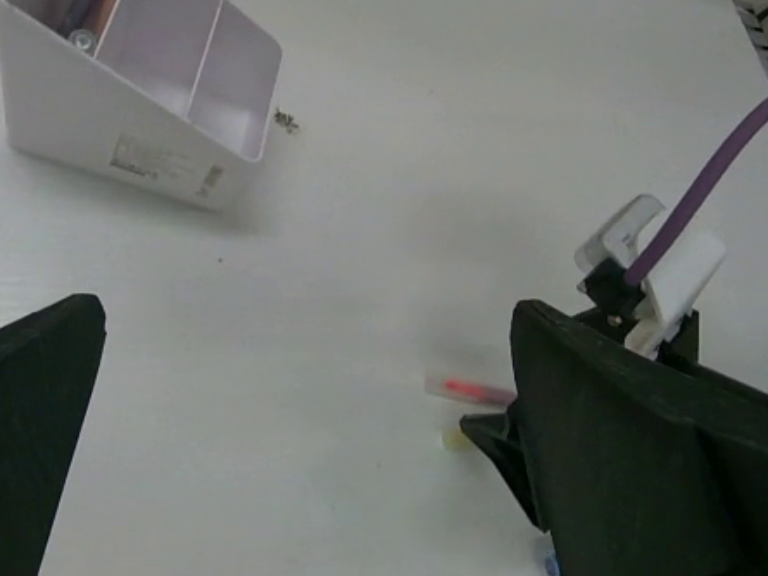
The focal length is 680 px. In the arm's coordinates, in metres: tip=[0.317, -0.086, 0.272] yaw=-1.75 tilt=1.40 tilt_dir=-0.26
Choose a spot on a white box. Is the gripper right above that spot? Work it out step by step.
White box: at (159, 111)
Spot straight below the gripper: (134, 477)
Error right in the picture ~ -0.024 m (measured in the arm's xy plane; from this camera angle, the point appears right of the landing spot)
Error up in the picture ~ 0.163 m
Picture right, in the arm's axes = (cos(yaw), sin(yaw)) = (cos(-1.75), sin(-1.75)) = (-0.178, -0.984)
Picture up, in the arm's axes = (-sin(yaw), cos(yaw)) = (0.984, -0.178)
Move = error right * picture right + error up * picture up = -0.024 * (-0.178, -0.984) + 0.163 * (0.984, -0.178) = (0.165, -0.005) m
New position = tip + move = (0.317, -0.086) + (0.165, -0.005) = (0.482, -0.091) m
Distance to move = sqrt(0.165**2 + (-0.005)**2) = 0.165 m
Lined up (within 0.02 m)? 0.165 >= 0.02, so no
